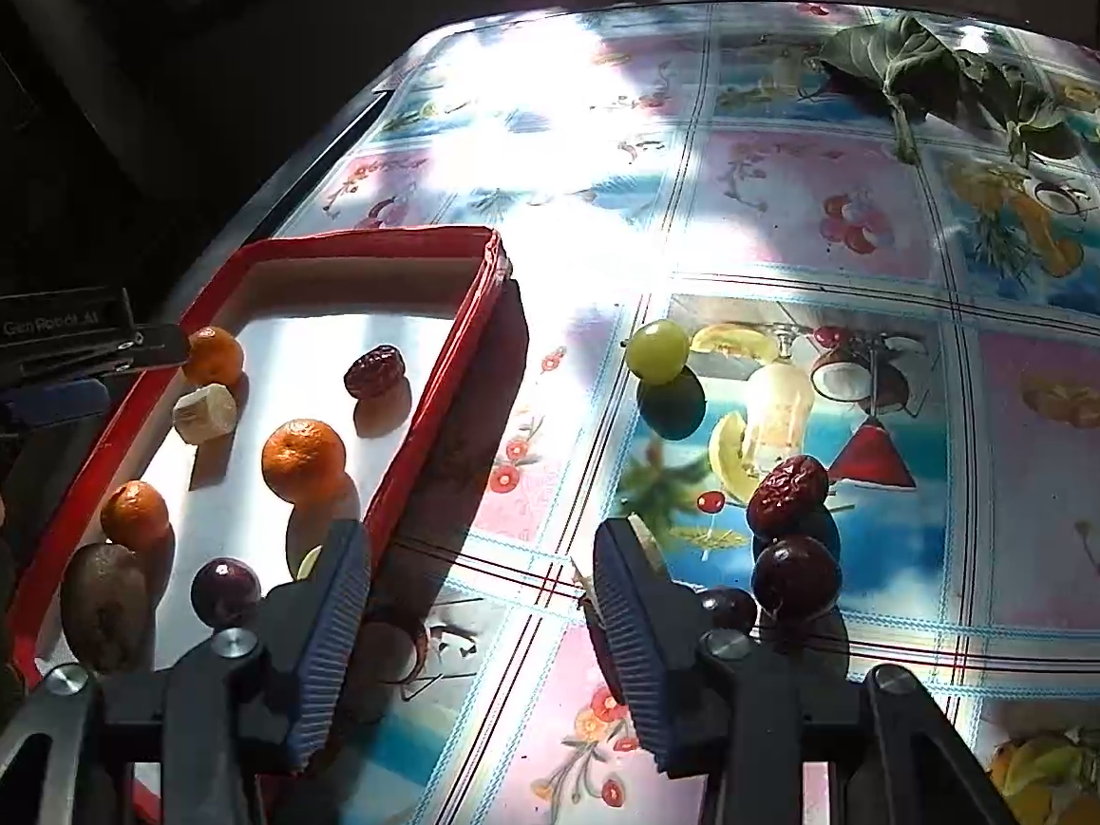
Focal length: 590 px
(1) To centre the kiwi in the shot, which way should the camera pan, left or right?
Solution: Left.
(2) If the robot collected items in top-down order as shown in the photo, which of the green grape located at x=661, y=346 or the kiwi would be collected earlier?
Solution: The green grape.
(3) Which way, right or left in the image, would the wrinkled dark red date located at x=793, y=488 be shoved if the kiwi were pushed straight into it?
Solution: Right.
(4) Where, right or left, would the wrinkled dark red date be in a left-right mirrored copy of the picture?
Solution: Left.
